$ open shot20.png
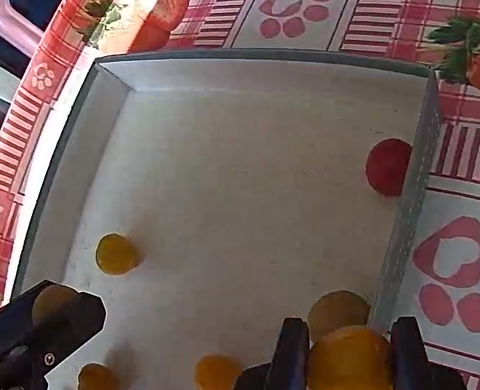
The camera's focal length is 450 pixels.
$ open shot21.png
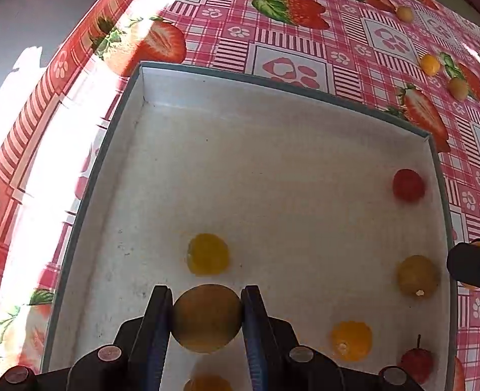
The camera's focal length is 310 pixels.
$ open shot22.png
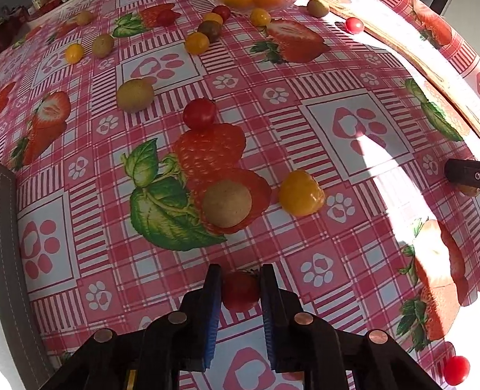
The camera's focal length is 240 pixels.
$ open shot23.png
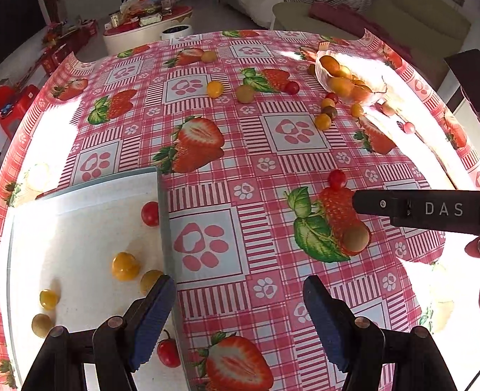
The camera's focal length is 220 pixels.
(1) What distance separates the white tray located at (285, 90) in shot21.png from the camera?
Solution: About 18.9 cm.
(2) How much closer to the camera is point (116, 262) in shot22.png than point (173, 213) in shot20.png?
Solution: 10.8 cm.
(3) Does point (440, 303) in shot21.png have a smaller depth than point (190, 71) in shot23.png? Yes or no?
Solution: Yes.
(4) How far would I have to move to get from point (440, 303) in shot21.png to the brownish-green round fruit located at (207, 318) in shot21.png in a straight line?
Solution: About 14.6 cm.
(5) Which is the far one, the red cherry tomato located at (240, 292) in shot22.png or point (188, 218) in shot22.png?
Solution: Point (188, 218) in shot22.png.
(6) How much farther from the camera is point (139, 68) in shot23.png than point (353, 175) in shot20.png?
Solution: 15.8 cm.
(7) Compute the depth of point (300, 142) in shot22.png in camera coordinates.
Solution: About 15.6 cm.
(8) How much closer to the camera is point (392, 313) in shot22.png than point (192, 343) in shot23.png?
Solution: 3.1 cm.
